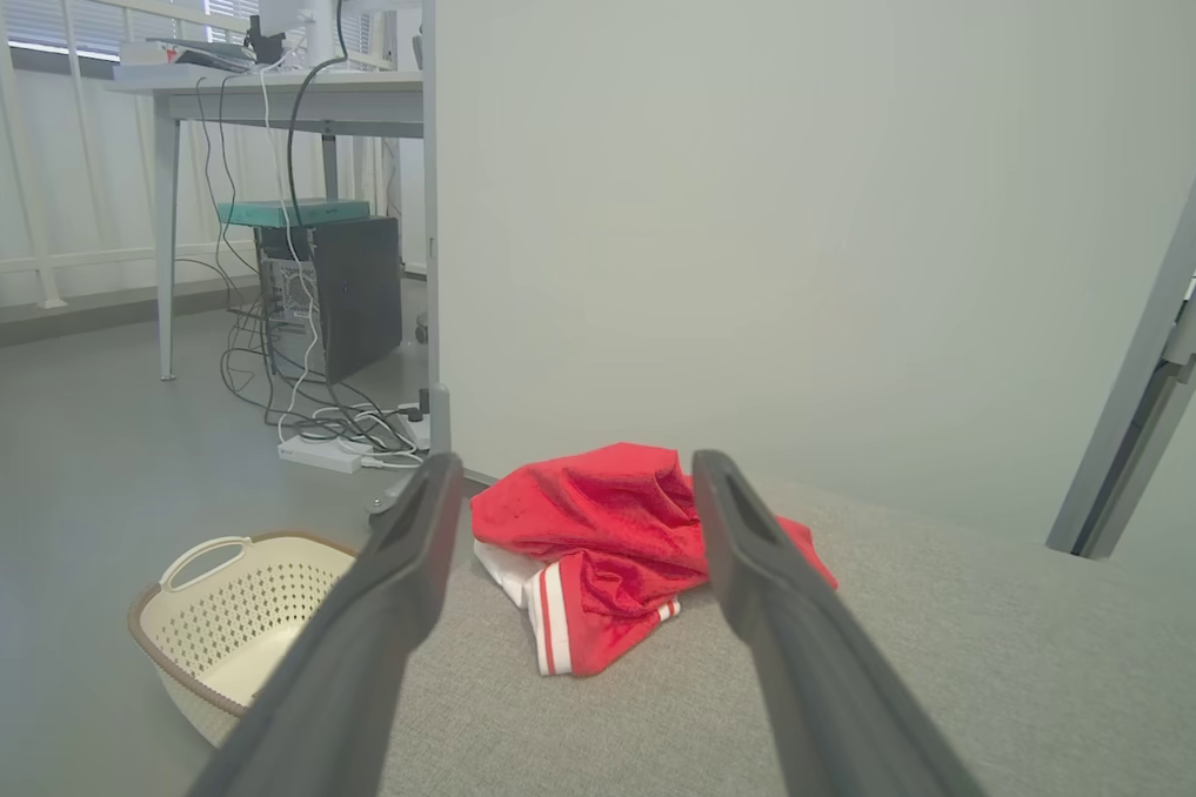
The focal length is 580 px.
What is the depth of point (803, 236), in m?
0.73
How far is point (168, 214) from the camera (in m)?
1.52
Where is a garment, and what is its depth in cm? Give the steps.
Position in the image: (583, 521)
Endpoints: (553, 461), (647, 634)
Span in pixels = √((647 − 553)² + (634 − 461)²) = 197 px
Actual span ≈ 12.0 cm
Depth = focal length × actual span ÷ span in pixels = 580 × 12.0 ÷ 197 = 35.3 cm
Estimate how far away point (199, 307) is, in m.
2.32
